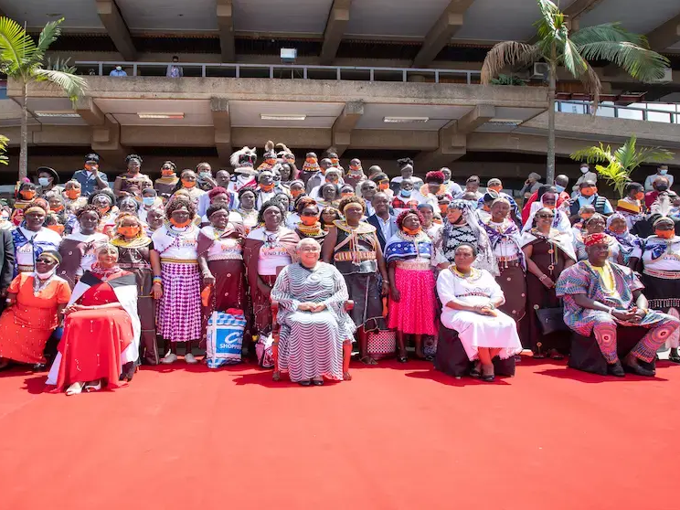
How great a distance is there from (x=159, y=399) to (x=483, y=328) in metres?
2.73

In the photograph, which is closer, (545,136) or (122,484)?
(122,484)

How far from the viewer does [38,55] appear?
1088cm

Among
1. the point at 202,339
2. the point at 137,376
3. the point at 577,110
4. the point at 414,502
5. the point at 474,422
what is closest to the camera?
the point at 414,502

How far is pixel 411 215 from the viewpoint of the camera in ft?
18.6

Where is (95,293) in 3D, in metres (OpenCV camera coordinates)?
(-2.10, 0.33, 4.67)

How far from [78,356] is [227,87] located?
10833 mm

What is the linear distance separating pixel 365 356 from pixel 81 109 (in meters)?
11.1

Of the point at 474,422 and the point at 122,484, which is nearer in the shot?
the point at 122,484

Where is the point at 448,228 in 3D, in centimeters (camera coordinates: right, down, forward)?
(108, -27, 575)

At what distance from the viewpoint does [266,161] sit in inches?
373

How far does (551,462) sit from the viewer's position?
3.03m

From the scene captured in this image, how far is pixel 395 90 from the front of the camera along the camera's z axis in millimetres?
14555

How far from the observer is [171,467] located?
2783mm

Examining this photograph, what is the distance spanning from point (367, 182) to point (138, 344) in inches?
157

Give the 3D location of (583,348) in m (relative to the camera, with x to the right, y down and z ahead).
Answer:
(2.28, 0.88, 5.45)

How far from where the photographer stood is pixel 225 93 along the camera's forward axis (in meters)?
13.9

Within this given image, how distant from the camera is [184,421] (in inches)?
139

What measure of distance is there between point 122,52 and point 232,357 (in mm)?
16315

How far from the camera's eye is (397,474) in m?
2.80

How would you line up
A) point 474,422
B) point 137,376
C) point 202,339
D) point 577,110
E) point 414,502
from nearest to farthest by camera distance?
point 414,502 → point 474,422 → point 137,376 → point 202,339 → point 577,110

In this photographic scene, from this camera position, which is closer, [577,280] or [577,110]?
[577,280]

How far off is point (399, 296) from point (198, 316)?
200 cm
